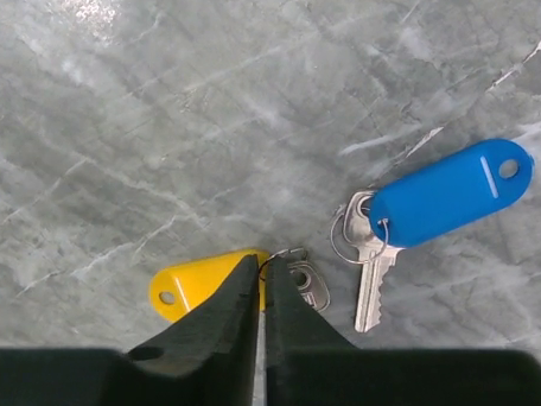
For the blue key seen at 476,182 to get to the yellow key seen at 180,287, it must be dragged across the image to the left.
Considering only the image's vertical axis, the way the yellow key seen at 180,287 lies from the blue key seen at 476,182 is down.
